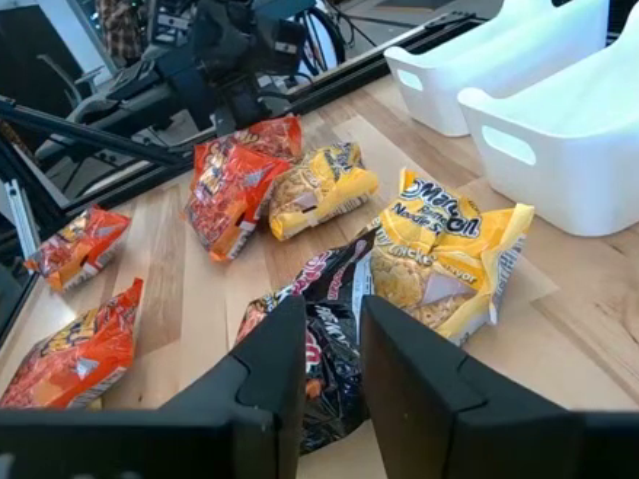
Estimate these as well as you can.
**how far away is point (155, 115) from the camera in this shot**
About 45.8 inches.

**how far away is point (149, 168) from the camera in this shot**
About 31.5 inches.

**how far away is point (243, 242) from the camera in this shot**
About 18.1 inches.

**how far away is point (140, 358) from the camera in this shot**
About 15.0 inches.

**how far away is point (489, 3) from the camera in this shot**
About 161.5 inches.

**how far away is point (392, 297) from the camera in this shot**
About 11.5 inches.

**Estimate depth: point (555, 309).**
About 11.0 inches.

